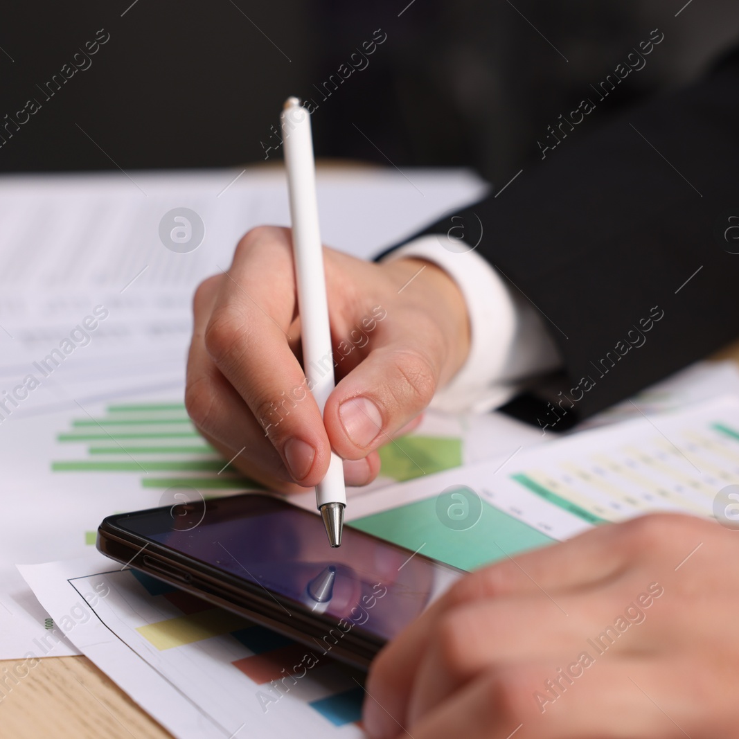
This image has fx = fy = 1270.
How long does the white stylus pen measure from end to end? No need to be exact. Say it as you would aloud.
one hundred thirty-six millimetres
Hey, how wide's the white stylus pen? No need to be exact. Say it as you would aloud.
eight millimetres
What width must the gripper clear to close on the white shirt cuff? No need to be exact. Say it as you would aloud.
sixty-four millimetres
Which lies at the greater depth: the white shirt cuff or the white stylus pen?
the white shirt cuff
